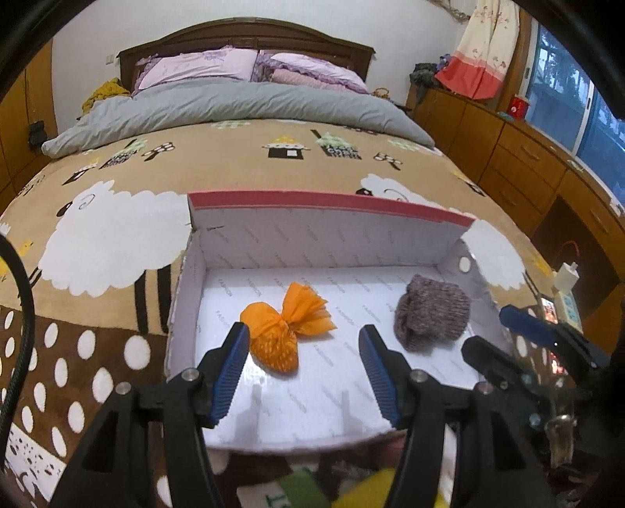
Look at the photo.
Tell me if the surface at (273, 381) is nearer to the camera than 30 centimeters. yes
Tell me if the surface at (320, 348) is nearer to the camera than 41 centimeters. yes
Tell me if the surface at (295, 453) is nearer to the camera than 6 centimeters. no
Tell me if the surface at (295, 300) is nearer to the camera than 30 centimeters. yes
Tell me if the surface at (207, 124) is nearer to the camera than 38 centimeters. no
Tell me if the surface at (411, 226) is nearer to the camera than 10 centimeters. no
